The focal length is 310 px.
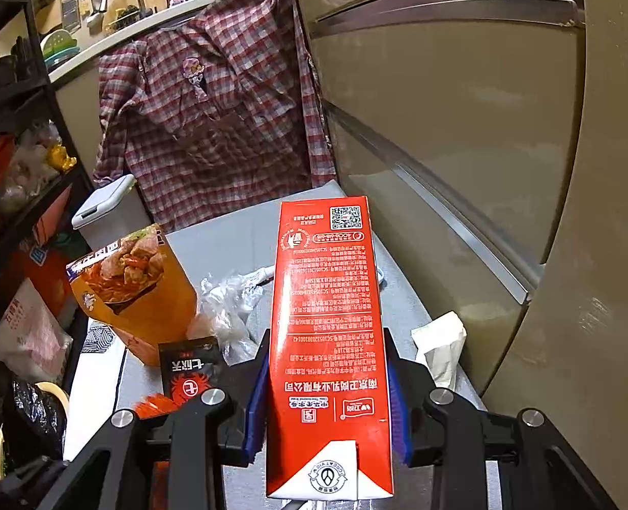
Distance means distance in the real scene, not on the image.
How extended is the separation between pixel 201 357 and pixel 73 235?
3.319ft

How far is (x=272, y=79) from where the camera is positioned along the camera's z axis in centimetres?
64.7

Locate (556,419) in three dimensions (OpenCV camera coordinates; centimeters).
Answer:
(17.2, 11.7, 14.9)

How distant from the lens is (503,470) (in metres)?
0.058

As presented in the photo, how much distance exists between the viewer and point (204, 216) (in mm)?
1123

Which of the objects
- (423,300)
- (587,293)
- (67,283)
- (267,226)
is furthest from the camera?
(67,283)

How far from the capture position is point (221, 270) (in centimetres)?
46.3

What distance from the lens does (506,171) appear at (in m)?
0.167

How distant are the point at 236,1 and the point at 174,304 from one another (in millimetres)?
757

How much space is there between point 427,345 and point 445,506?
25.3 centimetres

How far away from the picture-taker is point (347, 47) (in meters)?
0.367

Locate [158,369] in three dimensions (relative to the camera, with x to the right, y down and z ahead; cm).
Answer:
(-19.5, 14.0, 33.6)

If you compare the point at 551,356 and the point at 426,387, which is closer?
the point at 426,387

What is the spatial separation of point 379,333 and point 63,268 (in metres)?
1.077

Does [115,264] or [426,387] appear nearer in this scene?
[426,387]

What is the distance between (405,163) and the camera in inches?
12.86

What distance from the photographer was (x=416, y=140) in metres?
0.282

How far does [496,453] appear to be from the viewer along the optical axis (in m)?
0.059

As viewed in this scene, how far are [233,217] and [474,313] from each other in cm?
45.5

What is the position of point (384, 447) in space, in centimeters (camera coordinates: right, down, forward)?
(2.1, 5.8, 8.0)

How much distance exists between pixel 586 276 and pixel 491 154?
102mm

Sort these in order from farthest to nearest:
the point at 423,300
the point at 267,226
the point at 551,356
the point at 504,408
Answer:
the point at 267,226 > the point at 423,300 > the point at 504,408 > the point at 551,356

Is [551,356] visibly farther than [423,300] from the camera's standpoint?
No
